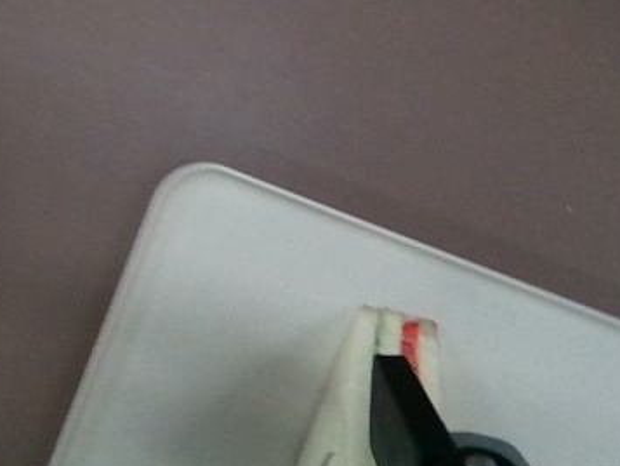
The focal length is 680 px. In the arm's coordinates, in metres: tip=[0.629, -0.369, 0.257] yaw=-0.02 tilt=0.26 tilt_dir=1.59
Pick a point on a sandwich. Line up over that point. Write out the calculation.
Sandwich: at (349, 435)
Going straight down, the gripper lands at: (212, 271)
Error right in the picture: about 0.080 m
Error up in the picture: about -0.096 m
Picture right, in the arm's axes = (cos(yaw), sin(yaw)) = (cos(-0.02), sin(-0.02)) = (1.000, -0.020)
Picture up, in the arm's axes = (-sin(yaw), cos(yaw)) = (0.020, 1.000)
Move = error right * picture right + error up * picture up = 0.080 * (1.000, -0.020) + (-0.096) * (0.020, 1.000) = (0.078, -0.098) m
Goal = tip + move = (0.629, -0.369) + (0.078, -0.098) = (0.707, -0.467) m
Distance to move = sqrt(0.078^2 + (-0.098)^2) = 0.125 m
Lined up before moving (within 0.02 m)? 0.125 >= 0.02, so no
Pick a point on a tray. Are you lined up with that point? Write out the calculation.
Tray: at (224, 298)
Going straight down, the gripper lands at: (212, 271)
Error right in the picture: about 0.007 m
Error up in the picture: about -0.016 m
Picture right, in the arm's axes = (cos(yaw), sin(yaw)) = (cos(-0.02), sin(-0.02)) = (1.000, -0.020)
Picture up, in the arm's axes = (-sin(yaw), cos(yaw)) = (0.020, 1.000)
Move = error right * picture right + error up * picture up = 0.007 * (1.000, -0.020) + (-0.016) * (0.020, 1.000) = (0.007, -0.016) m
Goal = tip + move = (0.629, -0.369) + (0.007, -0.016) = (0.636, -0.385) m
Distance to move = sqrt(0.007^2 + (-0.016)^2) = 0.017 m
Lined up (within 0.02 m)? 0.017 < 0.02, so yes
